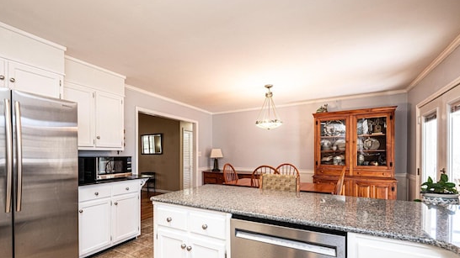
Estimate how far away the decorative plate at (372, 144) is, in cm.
405.5
